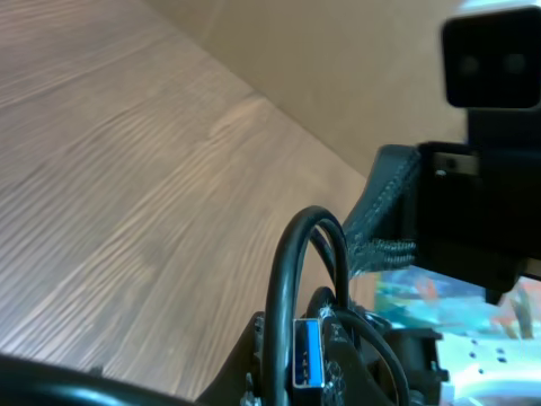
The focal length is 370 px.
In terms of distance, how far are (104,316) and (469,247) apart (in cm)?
38.7

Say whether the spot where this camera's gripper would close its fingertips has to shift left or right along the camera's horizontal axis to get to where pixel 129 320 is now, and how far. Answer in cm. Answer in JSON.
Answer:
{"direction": "left", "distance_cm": 16.6}

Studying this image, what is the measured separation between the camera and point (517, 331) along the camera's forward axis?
1.03 meters

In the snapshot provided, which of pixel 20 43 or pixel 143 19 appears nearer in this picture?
pixel 20 43

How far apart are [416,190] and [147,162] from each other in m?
0.48

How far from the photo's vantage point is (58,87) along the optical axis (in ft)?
1.87

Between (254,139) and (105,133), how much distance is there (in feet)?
0.95

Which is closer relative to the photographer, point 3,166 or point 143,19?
point 3,166

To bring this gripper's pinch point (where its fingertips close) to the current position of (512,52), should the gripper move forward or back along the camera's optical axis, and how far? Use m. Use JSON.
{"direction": "forward", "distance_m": 0.039}

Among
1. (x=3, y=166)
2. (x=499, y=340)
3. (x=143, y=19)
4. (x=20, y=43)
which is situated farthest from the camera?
(x=143, y=19)

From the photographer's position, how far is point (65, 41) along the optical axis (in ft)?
2.08

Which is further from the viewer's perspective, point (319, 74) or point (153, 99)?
point (319, 74)

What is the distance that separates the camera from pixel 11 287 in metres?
0.39

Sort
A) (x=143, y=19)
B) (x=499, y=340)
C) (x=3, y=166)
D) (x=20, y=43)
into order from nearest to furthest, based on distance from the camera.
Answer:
(x=499, y=340) → (x=3, y=166) → (x=20, y=43) → (x=143, y=19)

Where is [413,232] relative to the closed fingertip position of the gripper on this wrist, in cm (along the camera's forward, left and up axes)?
(9.0, -6.7, 1.8)

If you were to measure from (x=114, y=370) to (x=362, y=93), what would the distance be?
0.70 m

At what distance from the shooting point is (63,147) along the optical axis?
51.6 centimetres

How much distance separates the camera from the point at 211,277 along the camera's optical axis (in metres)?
0.52

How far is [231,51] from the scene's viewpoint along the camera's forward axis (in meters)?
0.85

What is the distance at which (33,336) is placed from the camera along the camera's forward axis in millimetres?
375

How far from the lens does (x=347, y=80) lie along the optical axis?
2.629 ft

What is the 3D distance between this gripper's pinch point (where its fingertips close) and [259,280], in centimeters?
47.2

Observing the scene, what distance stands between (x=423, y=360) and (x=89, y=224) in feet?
1.40

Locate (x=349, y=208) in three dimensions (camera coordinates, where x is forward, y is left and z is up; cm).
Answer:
(80.7, -17.9, -1.1)

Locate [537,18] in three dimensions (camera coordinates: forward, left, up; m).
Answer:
(0.124, -0.097, 0.067)

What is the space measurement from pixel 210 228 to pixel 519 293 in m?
0.92

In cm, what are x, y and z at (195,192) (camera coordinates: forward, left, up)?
(59.3, 11.7, 1.7)
